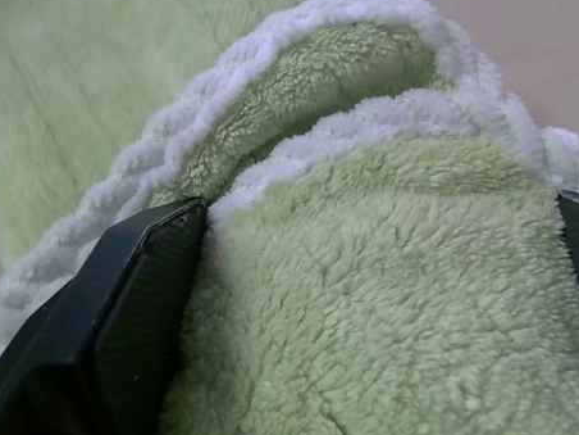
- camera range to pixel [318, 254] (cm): 8.1
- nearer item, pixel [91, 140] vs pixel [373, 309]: pixel [373, 309]
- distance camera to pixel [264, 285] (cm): 8.2
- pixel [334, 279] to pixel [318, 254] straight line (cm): 0.5
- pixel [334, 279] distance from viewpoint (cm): 7.8
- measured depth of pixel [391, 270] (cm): 7.8
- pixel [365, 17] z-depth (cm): 9.6
